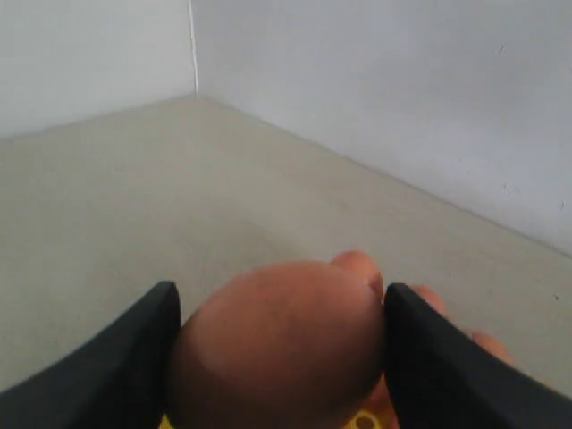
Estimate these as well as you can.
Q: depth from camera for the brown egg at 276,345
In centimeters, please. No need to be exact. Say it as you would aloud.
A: Nine centimetres
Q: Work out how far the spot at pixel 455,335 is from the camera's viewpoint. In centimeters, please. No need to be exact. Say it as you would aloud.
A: Nine centimetres
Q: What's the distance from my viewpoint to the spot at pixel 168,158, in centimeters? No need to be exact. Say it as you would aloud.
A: Fifty-nine centimetres
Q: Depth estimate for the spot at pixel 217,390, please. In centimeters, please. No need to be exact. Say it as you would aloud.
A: Eight centimetres
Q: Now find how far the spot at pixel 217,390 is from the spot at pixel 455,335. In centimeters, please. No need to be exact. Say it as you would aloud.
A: Five centimetres
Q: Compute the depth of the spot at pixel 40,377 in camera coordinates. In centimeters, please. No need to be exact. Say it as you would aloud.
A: Seven centimetres
